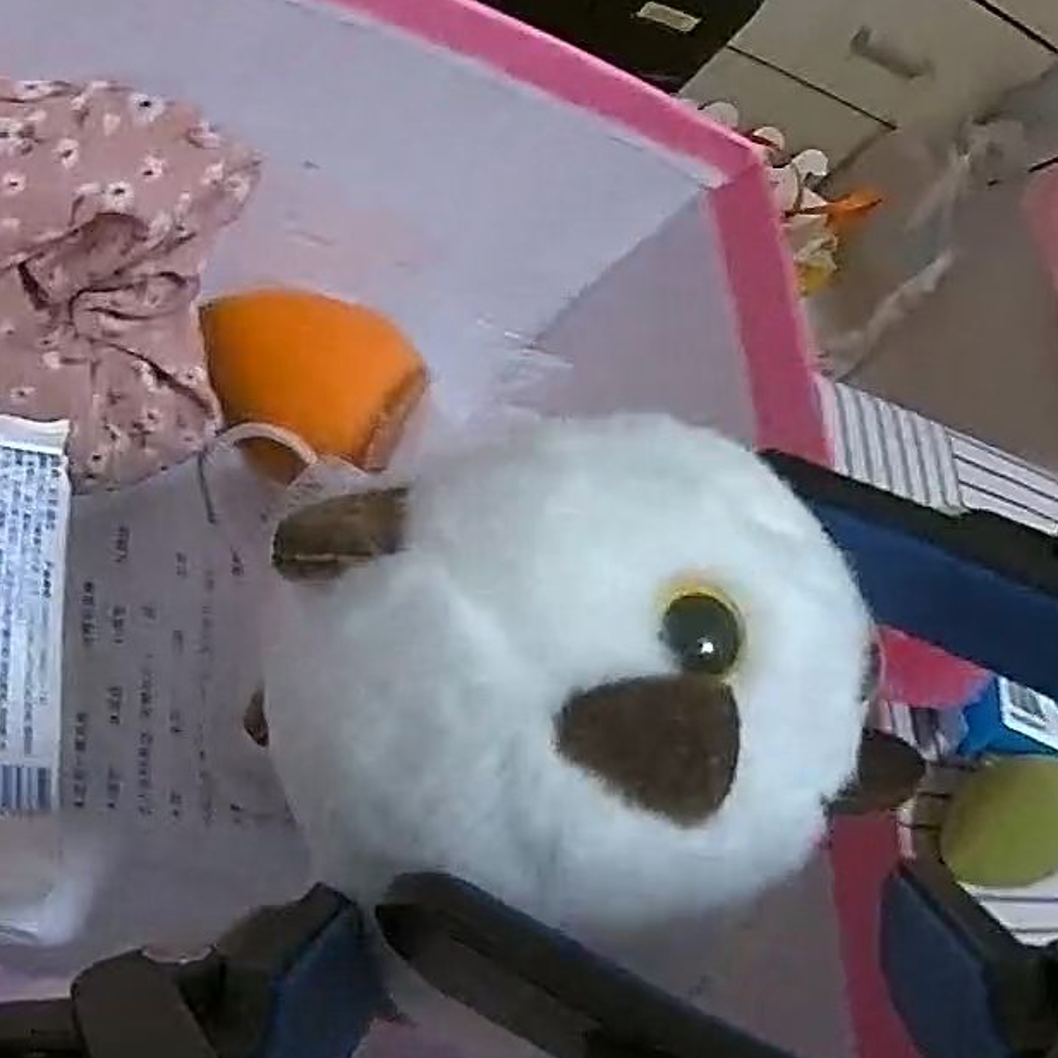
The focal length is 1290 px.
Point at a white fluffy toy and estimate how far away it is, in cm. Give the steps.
Location: (572, 674)
Endpoints: (284, 786), (855, 588)
Size in pixels = sqrt((855 - 284)^2 + (786 - 588)^2) = 604 px
Actual size: about 7.4 cm
Distance = focal length * actual size / size in pixels = 1290 * 7.4 / 604 = 15.8 cm
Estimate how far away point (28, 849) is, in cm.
19.5
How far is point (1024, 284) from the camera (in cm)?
122.6
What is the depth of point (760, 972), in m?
0.21
